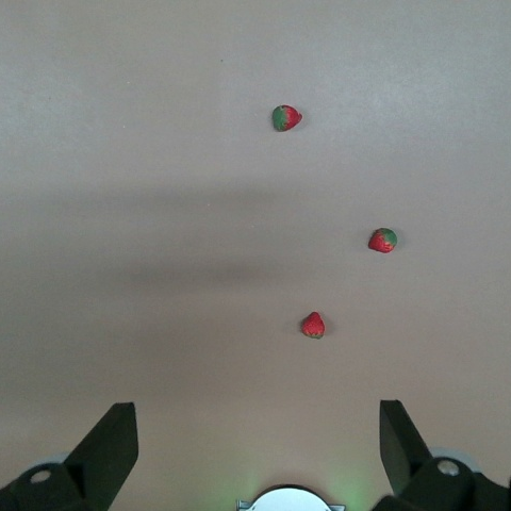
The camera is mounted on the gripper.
Which side would I find the red strawberry seen at 312,325 on relative to my fingers, left or right? Right
Determine if the end effector, advanced 90 cm along its pointing direction, would still be short of the red strawberry seen at 312,325. No
